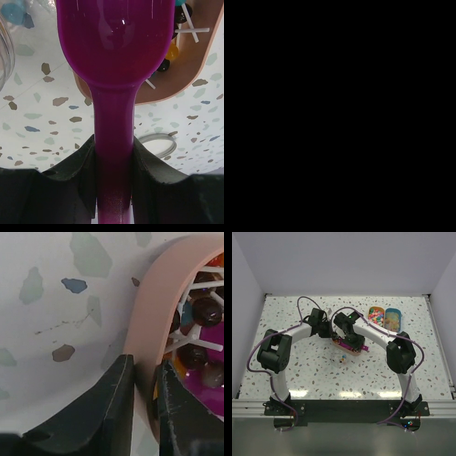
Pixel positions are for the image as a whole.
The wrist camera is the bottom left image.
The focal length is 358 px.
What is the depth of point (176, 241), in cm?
17.4
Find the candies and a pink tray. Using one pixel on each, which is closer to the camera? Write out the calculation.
Candies: pixel (208, 312), depth ≈ 17.3 cm
Pink tray: pixel (157, 278), depth ≈ 15.3 cm
Compare the depths: 15.3 < 17.3
Closer: pink tray
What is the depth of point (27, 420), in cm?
16.2
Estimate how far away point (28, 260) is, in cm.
14.6
